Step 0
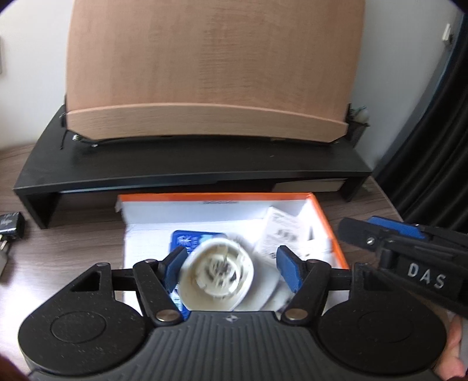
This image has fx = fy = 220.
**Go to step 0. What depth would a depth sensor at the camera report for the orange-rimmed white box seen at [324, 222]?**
Depth: 9 inches.

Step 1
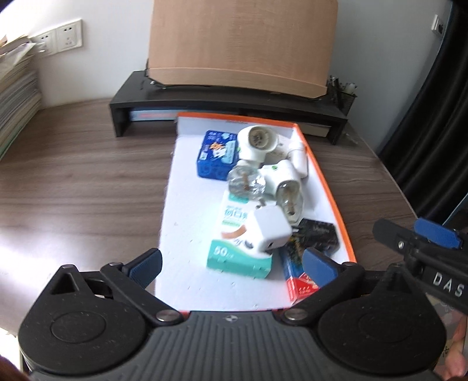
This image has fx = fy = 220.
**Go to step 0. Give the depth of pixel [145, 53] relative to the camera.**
It's 7 inches away.

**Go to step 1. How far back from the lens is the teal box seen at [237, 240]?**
Maybe 9 inches.

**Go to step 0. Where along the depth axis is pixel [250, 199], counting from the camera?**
It's 10 inches away.

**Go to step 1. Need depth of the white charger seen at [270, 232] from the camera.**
Estimated at 9 inches.

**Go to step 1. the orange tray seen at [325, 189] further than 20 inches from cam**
Nope

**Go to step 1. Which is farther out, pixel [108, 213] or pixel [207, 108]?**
I'd go with pixel [207, 108].

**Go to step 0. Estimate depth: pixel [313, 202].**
Its depth is about 10 inches.

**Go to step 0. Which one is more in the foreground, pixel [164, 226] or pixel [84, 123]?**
It looks like pixel [84, 123] is nearer.

